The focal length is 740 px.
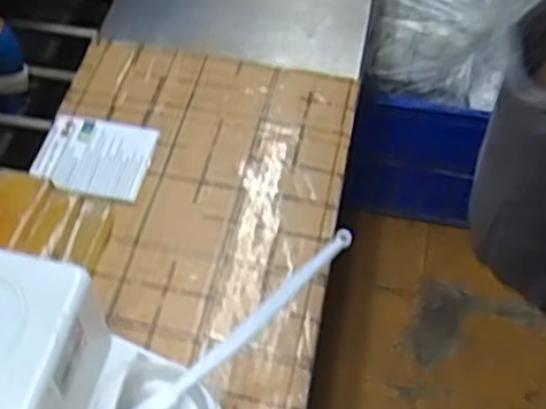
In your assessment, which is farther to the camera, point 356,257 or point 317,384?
point 356,257

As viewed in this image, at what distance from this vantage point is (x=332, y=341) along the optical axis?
1348 mm

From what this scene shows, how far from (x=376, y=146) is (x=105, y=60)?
0.890 metres

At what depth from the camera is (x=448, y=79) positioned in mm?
1322

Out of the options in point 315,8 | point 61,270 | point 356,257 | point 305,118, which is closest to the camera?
point 61,270

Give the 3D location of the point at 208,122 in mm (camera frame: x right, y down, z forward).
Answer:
(-52, -65, 598)

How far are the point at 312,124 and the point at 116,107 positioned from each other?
0.158 m

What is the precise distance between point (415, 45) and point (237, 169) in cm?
80.8

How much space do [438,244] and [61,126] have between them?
3.544 ft

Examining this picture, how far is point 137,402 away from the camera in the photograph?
1.339 feet

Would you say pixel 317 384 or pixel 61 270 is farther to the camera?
pixel 317 384

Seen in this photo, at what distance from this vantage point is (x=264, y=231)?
0.532 metres

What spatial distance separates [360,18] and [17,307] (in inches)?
17.38

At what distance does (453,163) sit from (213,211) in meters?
0.997

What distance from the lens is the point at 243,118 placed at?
0.596 meters

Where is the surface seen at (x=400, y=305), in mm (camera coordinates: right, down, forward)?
(244, 195, 1441)

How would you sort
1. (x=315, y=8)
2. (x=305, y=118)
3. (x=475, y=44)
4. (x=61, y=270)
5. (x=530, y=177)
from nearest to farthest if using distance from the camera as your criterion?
(x=530, y=177), (x=61, y=270), (x=305, y=118), (x=315, y=8), (x=475, y=44)

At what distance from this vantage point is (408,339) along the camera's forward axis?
1.390 m

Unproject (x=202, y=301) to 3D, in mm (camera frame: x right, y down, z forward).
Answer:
(-47, 65, 491)

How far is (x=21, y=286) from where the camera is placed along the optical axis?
0.375 m

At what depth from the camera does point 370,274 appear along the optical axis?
147.1 centimetres

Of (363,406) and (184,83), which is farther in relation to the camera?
(363,406)

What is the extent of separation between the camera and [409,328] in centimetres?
140.8
